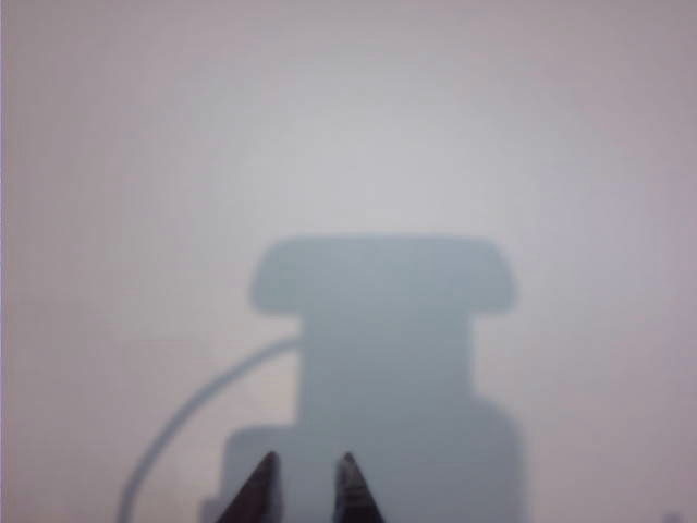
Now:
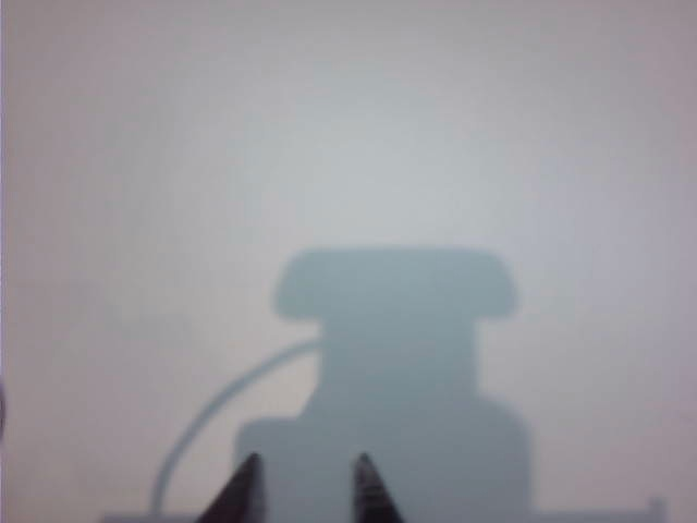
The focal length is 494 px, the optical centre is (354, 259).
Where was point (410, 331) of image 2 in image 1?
[398, 327]
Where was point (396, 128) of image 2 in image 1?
[384, 105]
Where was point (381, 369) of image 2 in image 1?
[367, 369]
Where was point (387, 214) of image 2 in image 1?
[373, 199]
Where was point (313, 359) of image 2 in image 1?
[293, 358]
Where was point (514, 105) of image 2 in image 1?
[512, 81]
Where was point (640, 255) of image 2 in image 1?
[647, 244]
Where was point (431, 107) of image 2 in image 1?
[422, 83]
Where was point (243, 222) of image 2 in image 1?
[216, 209]
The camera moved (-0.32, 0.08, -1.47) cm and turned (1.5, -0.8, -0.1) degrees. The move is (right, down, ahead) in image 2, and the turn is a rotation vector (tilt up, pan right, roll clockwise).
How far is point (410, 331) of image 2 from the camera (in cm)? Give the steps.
Same point in image 1: (398, 327)
Lens distortion: small
Corrected for the turn = (398, 327) rotated by (-1.5, 0.8, 0.1) degrees = (405, 340)
Parallax in y = 340 - 331 = 9 px, too small to triangulate
Estimated depth ≈ 17.8 cm
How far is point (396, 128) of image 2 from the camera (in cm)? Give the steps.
Same point in image 1: (384, 105)
Lens distortion: small
Corrected for the turn = (384, 105) rotated by (-1.5, 0.8, 0.1) degrees = (391, 119)
Parallax in y = 119 - 128 = -9 px, too small to triangulate
Estimated depth ≈ 19.6 cm
